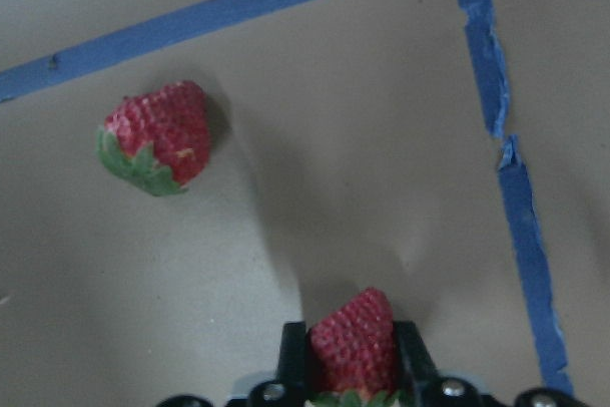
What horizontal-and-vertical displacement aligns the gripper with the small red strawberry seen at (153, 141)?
left 0.057 meters and up 0.072 meters
